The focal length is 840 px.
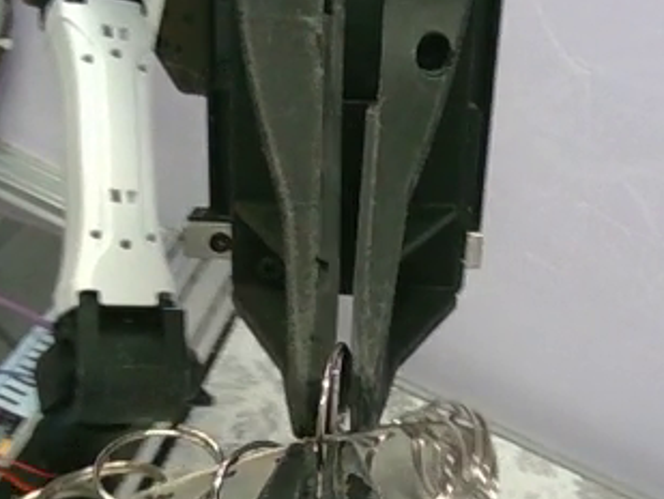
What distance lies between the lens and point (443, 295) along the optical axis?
20.5 centimetres

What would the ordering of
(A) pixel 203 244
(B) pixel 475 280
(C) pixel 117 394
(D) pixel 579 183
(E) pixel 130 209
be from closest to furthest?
(A) pixel 203 244
(C) pixel 117 394
(E) pixel 130 209
(D) pixel 579 183
(B) pixel 475 280

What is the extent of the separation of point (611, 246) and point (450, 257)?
586 mm

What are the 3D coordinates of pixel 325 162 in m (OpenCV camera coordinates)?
(-0.001, -0.017, 0.175)

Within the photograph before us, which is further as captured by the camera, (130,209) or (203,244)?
(130,209)

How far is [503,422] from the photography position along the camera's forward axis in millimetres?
843

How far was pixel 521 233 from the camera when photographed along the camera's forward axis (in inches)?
29.86

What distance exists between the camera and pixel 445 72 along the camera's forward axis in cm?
18.1

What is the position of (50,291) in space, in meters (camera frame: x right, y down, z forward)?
(-0.237, 0.036, 0.707)

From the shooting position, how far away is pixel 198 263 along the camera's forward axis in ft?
2.629

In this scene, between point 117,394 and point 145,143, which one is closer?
point 117,394

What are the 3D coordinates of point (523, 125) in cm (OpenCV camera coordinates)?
(15.8, -10.0, 71.2)

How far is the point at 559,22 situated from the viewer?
0.668 metres

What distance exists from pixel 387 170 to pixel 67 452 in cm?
43.2

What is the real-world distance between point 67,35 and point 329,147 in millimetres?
392

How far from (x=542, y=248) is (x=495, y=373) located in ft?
0.481

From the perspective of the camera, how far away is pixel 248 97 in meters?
0.193

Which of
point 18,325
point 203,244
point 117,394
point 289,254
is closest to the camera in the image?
point 289,254

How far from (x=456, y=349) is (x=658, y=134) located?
0.901 feet

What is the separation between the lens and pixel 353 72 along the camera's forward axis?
19.0cm

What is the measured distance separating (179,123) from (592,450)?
0.521 meters

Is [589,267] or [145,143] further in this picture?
[589,267]

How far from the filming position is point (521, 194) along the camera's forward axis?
0.737 m
